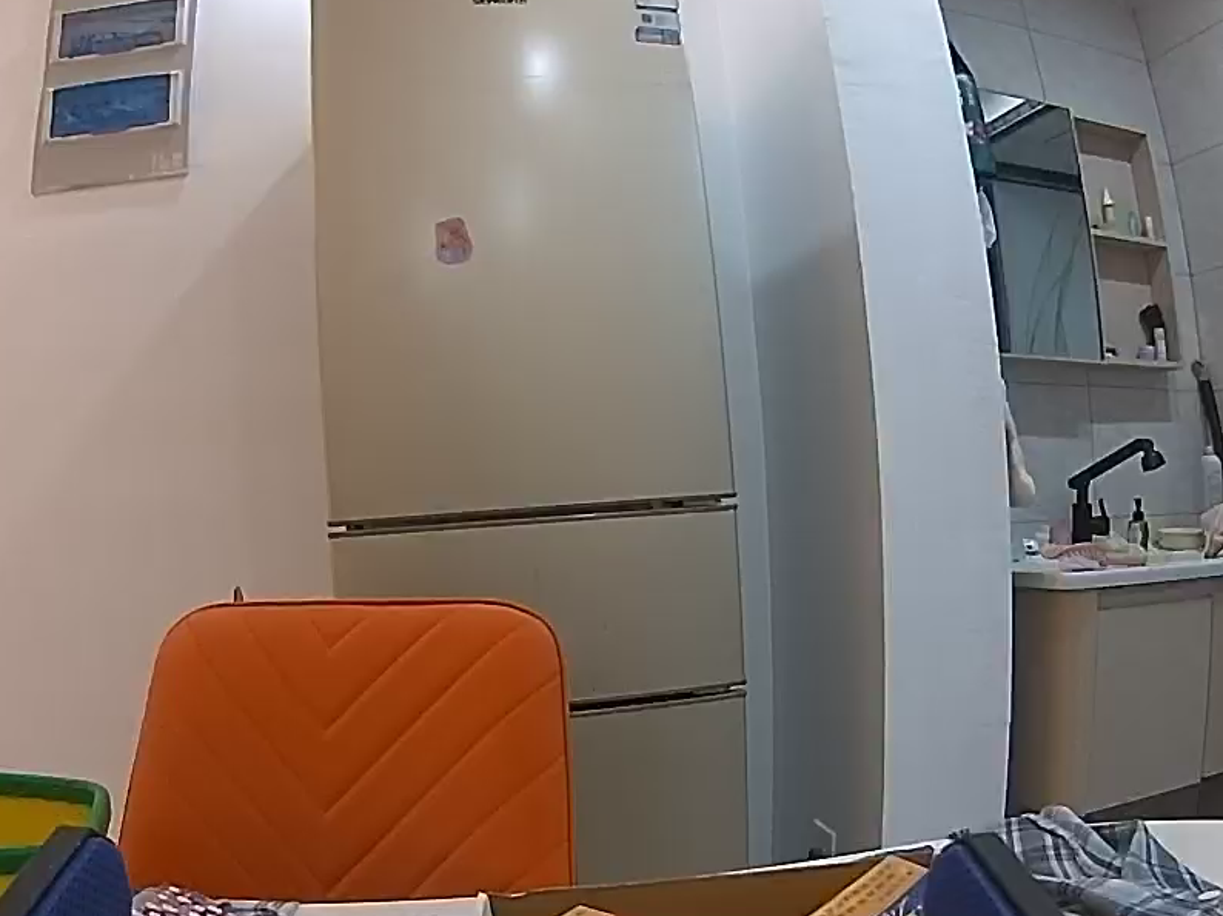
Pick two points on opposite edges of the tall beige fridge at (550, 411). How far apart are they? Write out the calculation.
True span ≈ 50.6 cm
Opposite edges: (326, 423), (726, 402)
Span in the image = √((726 - 326)² + (423 - 402)²) = 401 px
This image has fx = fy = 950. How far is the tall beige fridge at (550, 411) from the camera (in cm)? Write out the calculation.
Distance = focal length · true span / span in the image = 950 · 50.6 / 401 = 119.9 cm
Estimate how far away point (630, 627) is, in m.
1.182
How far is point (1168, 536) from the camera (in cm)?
173.4
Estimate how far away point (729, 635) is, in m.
1.200
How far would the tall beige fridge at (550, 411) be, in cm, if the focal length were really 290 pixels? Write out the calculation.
Distance = focal length · true span / span in the image = 290 · 50.6 / 401 = 36.6 cm
